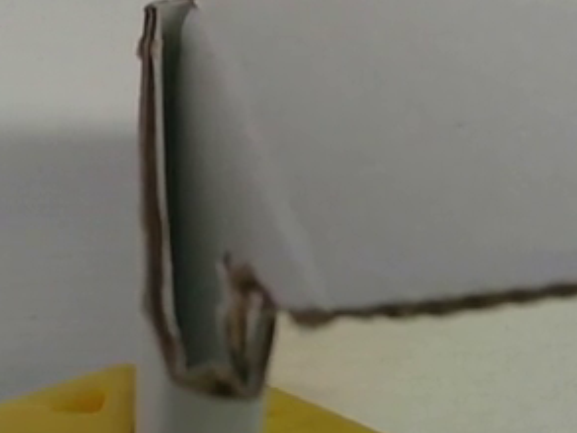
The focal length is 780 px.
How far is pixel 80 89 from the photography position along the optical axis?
33.7cm

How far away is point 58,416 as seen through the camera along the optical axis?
0.252 feet

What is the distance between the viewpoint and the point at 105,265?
0.289 metres

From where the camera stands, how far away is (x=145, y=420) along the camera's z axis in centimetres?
7.4

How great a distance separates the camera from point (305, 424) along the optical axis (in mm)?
79

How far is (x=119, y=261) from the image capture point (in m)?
0.292

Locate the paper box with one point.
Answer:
(481, 149)

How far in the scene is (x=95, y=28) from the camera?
36.5 centimetres
